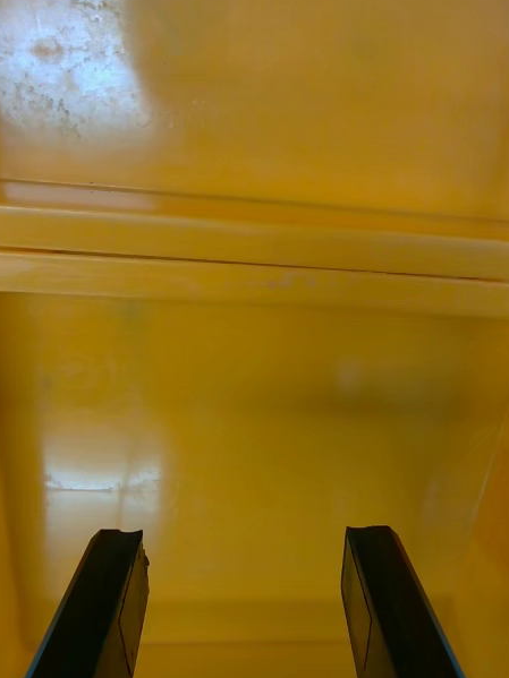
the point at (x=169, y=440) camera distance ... 26.1 centimetres
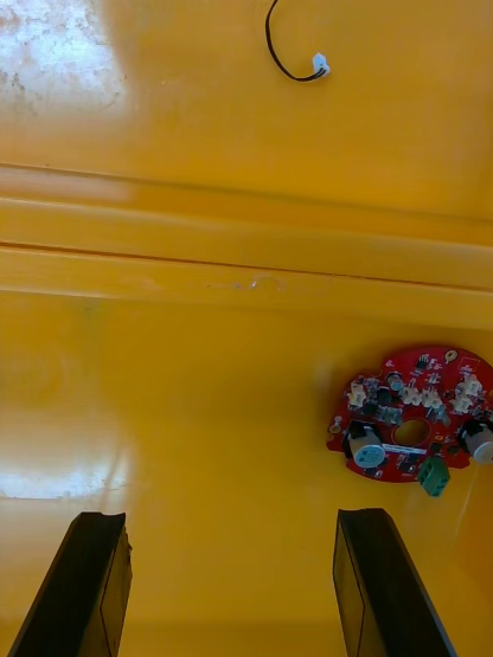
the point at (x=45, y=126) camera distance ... 19.0 centimetres
